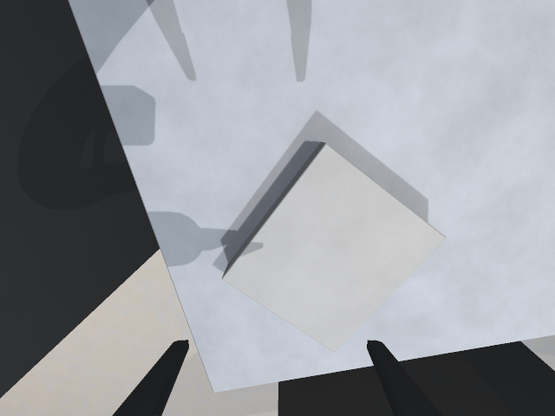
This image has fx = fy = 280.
Estimate depth: the box at column 330, row 249.
Answer:
It's about 0.234 meters away.
how far is point column 519, row 38 from the box at column 330, row 249 in real life
Answer:
My estimate is 0.224 meters.
Compute the depth of point column 235, row 79 in camera coordinates.
Answer:
0.230 meters or so.
Of point column 29, row 129 and point column 341, row 22, which is a longer way from the camera?
Answer:
Point column 29, row 129 sits farther back.
What distance is there between point column 29, row 129 and point column 341, row 22?
Answer:
It comes to 0.642 meters.
From this vantage point, how far off is point column 50, row 241?
Answer:
Roughly 0.545 meters from the viewpoint.
